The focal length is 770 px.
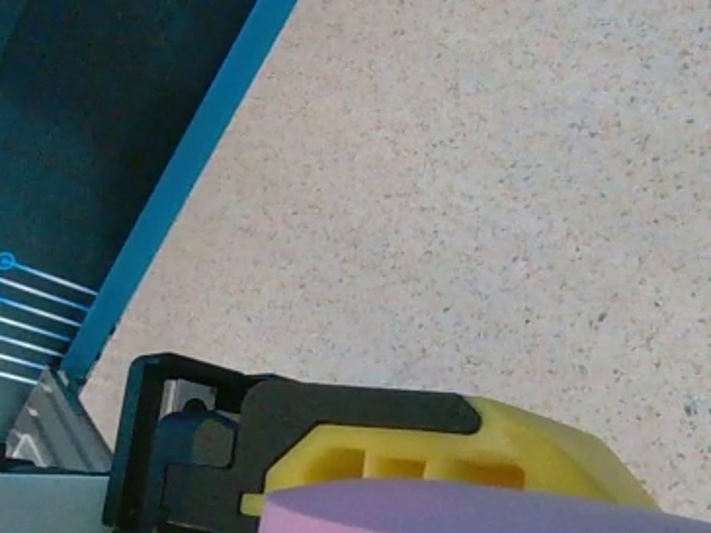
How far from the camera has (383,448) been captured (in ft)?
0.368

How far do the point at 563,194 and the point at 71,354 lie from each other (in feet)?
1.684

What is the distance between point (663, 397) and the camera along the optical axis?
0.358 m

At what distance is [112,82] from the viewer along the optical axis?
67.3cm

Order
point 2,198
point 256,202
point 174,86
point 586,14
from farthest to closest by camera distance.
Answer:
point 174,86, point 2,198, point 256,202, point 586,14

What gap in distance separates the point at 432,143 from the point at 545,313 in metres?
0.151

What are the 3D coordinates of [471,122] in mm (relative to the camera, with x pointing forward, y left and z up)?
(494, -72, 89)

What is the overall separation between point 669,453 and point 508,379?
0.092 m

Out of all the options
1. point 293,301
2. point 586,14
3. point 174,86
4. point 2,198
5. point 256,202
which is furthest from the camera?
point 174,86

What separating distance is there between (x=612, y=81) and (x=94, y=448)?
1.610ft

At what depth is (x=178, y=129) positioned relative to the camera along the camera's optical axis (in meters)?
0.726

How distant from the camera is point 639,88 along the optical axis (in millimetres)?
426

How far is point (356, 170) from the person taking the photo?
0.548 m

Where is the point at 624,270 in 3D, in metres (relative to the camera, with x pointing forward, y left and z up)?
(0.394, -0.135, -0.003)

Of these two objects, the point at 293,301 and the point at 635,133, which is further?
the point at 293,301

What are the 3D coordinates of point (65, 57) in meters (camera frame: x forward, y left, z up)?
(0.643, 0.242, 0.173)

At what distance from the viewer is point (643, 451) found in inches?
13.96

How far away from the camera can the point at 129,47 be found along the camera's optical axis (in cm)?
67.0

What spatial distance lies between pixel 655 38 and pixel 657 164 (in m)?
0.075

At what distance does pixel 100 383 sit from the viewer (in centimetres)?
67.4

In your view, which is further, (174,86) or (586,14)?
(174,86)

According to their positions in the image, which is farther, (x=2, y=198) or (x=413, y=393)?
(x=2, y=198)

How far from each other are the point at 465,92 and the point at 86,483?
0.415 meters
